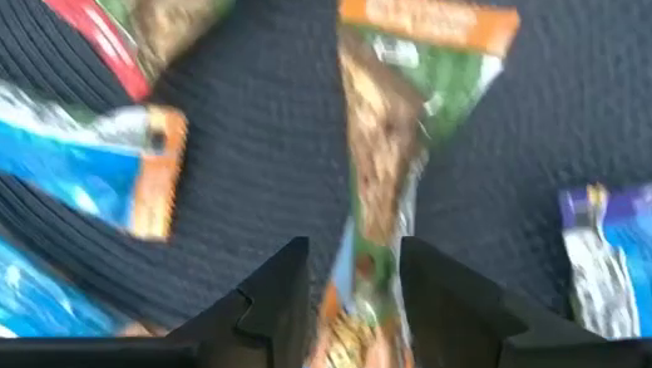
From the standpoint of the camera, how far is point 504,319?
64 mm

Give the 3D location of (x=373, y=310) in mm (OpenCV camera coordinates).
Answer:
(13, 35, 113)

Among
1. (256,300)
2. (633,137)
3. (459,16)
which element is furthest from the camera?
(633,137)

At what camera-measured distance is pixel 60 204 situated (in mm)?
147

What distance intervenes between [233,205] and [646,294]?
12.3 cm

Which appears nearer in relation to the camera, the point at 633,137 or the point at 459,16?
the point at 459,16

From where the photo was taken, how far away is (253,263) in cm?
14.2

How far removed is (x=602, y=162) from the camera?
0.124 metres

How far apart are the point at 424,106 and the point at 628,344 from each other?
0.074 m

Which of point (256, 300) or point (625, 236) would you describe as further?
point (625, 236)

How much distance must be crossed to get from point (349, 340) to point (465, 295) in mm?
57

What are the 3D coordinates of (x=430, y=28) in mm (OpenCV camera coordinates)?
(26, -39, 102)

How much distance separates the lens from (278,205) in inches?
5.42

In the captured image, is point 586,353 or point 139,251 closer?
point 586,353

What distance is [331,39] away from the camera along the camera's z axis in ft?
0.416

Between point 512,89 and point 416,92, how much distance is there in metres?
0.039

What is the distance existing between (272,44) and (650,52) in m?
0.111

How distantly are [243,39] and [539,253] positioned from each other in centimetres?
11.6

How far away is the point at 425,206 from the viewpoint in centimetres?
13.2

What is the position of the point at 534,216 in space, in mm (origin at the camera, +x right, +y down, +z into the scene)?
(66, 10, 129)

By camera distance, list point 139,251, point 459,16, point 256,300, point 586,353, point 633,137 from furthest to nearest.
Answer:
point 139,251 → point 633,137 → point 459,16 → point 256,300 → point 586,353

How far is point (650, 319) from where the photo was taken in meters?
0.110

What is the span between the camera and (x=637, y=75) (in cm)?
11.9
